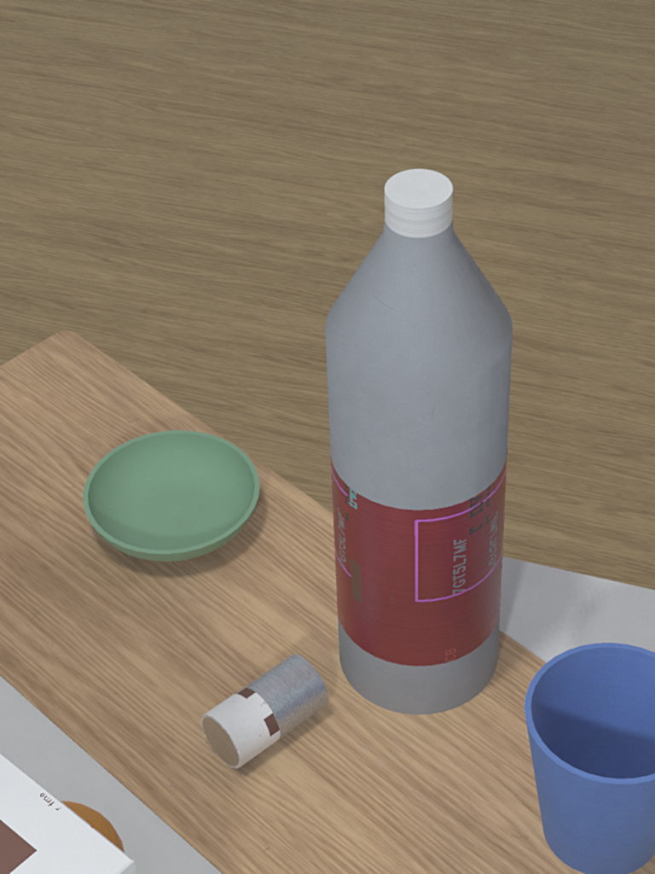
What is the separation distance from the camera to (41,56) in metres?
2.94

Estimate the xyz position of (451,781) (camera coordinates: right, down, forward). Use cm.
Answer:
(6.4, 17.9, 96.1)

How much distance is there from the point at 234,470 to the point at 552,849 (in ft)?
1.03

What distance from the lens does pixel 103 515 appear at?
1.10m

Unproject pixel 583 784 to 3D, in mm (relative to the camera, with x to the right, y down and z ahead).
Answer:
(118, 160, 852)

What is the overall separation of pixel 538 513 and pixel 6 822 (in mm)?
1493

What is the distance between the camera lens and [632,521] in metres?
2.14

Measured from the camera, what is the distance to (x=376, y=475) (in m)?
0.88

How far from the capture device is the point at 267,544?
1.09 meters

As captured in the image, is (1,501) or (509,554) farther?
(509,554)

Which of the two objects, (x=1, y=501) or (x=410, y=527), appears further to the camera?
(x=1, y=501)

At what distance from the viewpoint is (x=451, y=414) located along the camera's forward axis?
2.790 ft

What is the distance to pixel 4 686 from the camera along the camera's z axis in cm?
101.9

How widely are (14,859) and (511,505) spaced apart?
1508 mm

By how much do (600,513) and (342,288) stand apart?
527 millimetres

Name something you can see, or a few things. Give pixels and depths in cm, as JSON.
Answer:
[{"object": "bottle", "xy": [419, 458], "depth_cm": 86.6}, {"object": "cup", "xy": [600, 738], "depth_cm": 93.8}]

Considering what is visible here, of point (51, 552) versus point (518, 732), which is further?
point (51, 552)

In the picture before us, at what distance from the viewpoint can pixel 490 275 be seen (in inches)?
97.78
